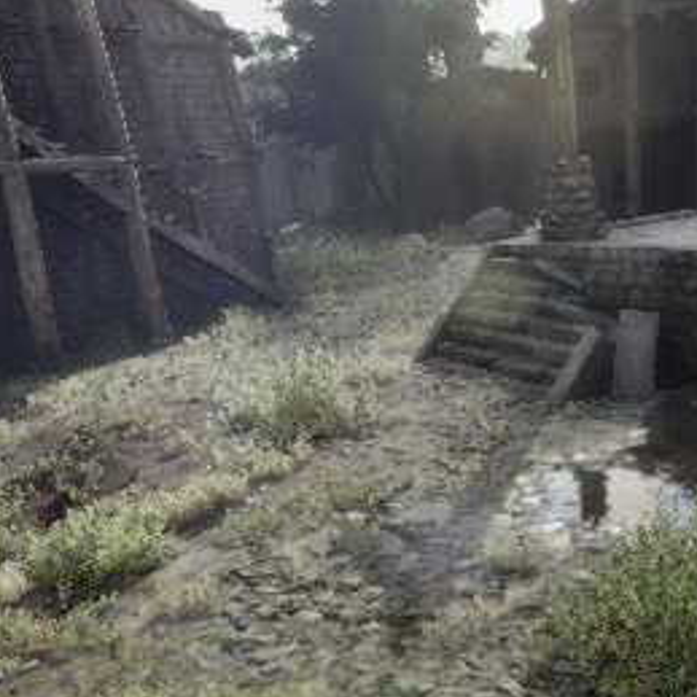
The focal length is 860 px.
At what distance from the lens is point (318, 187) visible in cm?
6020

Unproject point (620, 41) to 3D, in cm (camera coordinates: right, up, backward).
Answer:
(916, 1018, -2836)

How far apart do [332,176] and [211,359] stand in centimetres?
3122

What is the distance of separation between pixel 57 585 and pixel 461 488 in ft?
11.0

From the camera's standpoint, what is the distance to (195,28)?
881 inches

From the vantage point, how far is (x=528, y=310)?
11.9 metres

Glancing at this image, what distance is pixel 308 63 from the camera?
3348 cm

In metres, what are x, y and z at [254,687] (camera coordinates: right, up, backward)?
(-0.50, -1.90, -4.80)

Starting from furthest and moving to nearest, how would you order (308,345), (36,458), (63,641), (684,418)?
(308,345)
(36,458)
(684,418)
(63,641)

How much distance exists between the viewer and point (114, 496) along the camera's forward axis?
9.72 metres

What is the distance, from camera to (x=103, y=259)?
20.3 metres

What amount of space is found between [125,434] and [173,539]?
4575 mm

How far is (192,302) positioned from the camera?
21898 mm

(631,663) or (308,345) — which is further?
(308,345)

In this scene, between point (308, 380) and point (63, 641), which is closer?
point (63, 641)

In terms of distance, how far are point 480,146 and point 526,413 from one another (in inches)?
1194

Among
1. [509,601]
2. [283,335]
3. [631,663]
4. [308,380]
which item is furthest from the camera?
[283,335]

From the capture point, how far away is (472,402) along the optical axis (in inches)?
417

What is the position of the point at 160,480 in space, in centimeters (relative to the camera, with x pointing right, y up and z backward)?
(-200, -147, -974)

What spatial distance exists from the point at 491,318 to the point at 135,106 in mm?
12130

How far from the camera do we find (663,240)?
1176 centimetres

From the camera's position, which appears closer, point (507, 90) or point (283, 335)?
point (283, 335)

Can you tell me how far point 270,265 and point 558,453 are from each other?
13.7 m
